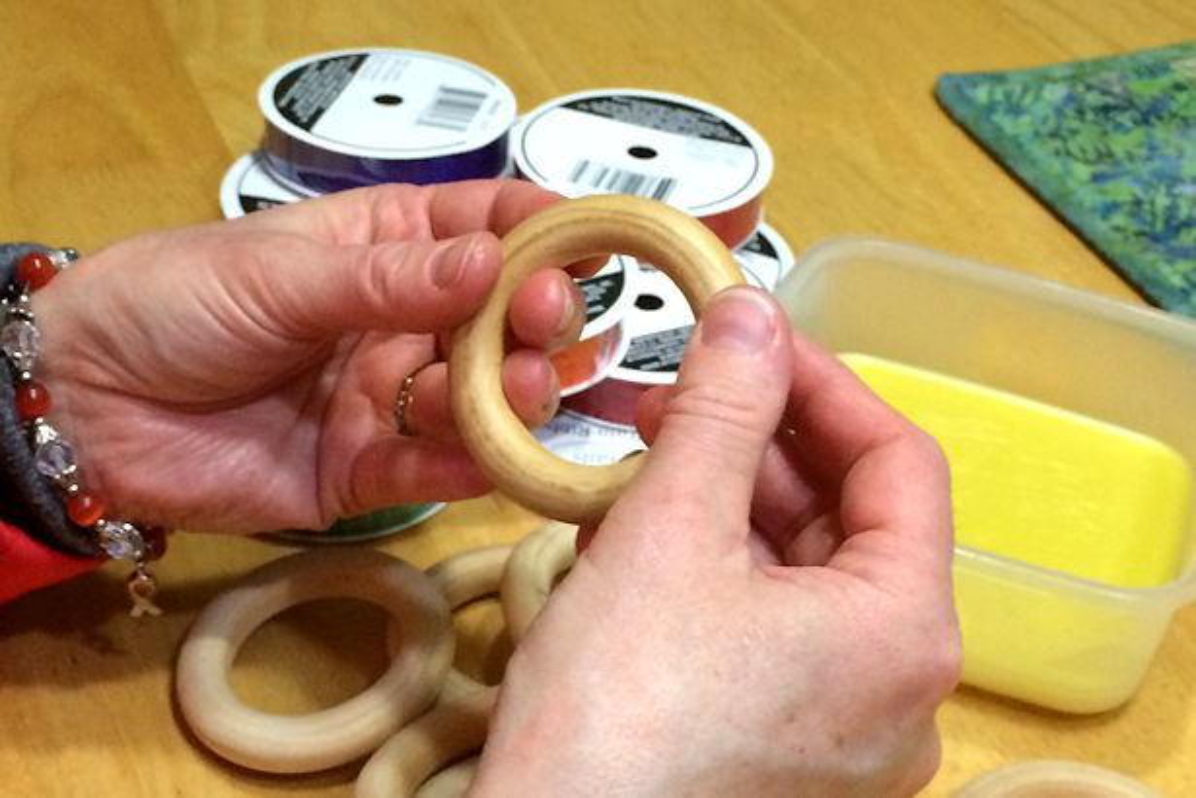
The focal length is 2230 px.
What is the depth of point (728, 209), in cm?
60.0
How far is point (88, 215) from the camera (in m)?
0.627
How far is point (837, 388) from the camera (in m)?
0.462
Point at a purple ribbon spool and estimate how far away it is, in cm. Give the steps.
Pixel: (384, 121)
Opposite edges: (267, 123), (514, 117)
Size in pixels = √((514 - 267)² + (123 - 117)²) = 247 px
Real size ≈ 6.9 cm
Distance from the camera = focal length × real size / size in pixels = 2230 × 6.9 / 247 = 62.3 cm
